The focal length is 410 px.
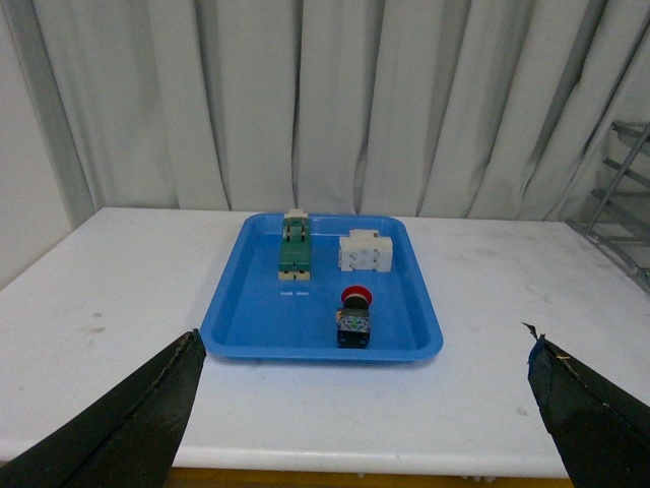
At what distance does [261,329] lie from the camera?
488mm

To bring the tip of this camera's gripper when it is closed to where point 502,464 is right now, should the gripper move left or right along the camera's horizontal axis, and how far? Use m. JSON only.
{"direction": "right", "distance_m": 0.146}

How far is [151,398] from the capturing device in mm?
76

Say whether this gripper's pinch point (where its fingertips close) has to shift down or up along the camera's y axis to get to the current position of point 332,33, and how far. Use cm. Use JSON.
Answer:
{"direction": "up", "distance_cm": 32.5}

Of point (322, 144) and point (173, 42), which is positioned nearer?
point (173, 42)

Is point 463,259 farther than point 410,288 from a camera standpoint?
Yes

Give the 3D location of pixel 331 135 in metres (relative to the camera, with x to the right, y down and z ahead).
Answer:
(0.011, -0.184, 0.654)

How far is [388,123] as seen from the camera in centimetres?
64.2

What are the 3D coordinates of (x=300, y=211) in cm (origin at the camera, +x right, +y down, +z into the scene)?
(-4.0, -6.2, 66.0)

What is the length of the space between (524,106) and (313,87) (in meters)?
0.325

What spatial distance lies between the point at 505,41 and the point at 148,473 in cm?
68.4

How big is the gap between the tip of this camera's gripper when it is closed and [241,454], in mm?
307

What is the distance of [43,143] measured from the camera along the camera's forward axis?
610mm

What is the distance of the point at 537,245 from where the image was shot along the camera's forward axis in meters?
0.676

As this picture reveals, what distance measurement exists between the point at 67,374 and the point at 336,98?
503 millimetres

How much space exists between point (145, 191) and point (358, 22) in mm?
459

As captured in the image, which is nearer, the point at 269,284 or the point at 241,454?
the point at 241,454

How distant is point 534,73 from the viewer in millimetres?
591

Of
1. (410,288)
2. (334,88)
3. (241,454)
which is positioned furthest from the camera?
(334,88)

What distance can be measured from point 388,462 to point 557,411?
0.986 feet

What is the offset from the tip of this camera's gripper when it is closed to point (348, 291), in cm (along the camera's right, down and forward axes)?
(2.1, 2.9, 40.0)

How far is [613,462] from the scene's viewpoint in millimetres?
75

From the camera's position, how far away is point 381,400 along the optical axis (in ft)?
1.321

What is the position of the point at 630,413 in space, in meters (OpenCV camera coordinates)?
(0.055, 0.030, 0.073)

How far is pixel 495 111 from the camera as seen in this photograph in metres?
0.647

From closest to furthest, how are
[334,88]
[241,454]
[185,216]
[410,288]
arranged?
[241,454], [410,288], [334,88], [185,216]

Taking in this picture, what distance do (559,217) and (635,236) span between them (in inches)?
5.44
